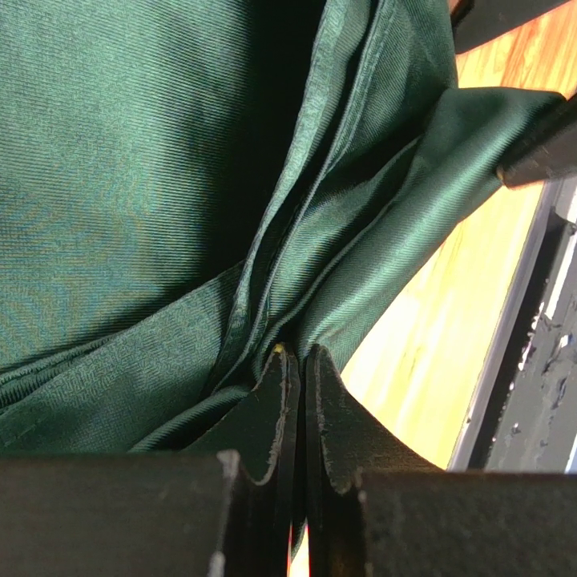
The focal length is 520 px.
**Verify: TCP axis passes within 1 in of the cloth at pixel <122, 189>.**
No.

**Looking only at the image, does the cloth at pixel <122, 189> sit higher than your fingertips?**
Yes.

